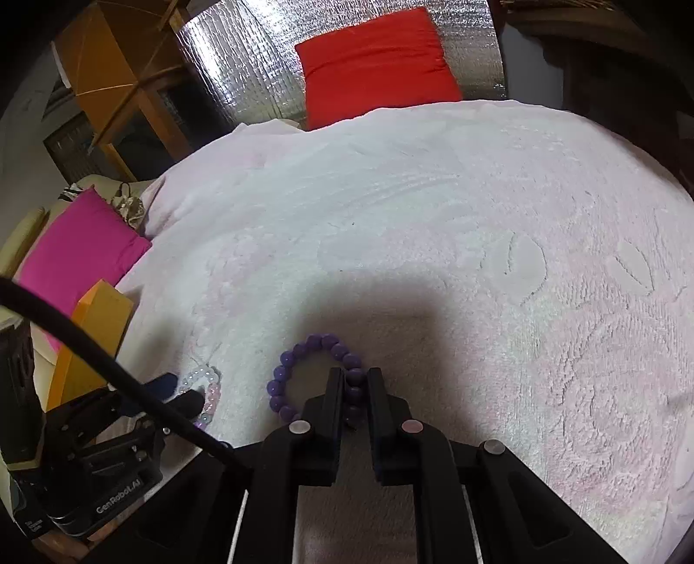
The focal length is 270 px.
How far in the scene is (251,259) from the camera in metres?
0.23

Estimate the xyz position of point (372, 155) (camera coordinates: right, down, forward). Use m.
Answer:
(0.026, -0.178, 0.283)

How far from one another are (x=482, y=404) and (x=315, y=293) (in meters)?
0.12

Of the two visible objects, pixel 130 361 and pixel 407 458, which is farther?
pixel 130 361

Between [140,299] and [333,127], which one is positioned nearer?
[140,299]

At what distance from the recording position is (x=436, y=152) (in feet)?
0.80

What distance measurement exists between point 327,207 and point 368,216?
0.05m

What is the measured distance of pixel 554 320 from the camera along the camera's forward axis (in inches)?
4.45

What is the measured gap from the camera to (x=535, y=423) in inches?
3.52

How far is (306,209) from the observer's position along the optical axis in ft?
0.80

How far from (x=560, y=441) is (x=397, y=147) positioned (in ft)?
1.06

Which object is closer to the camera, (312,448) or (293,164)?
(312,448)

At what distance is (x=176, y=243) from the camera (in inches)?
14.28

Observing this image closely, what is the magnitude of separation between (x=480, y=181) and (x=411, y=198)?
0.214 feet

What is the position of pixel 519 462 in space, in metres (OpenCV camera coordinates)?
(0.050, 0.047, 0.057)

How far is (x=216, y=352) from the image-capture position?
178 millimetres

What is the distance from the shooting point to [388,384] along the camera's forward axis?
124 millimetres
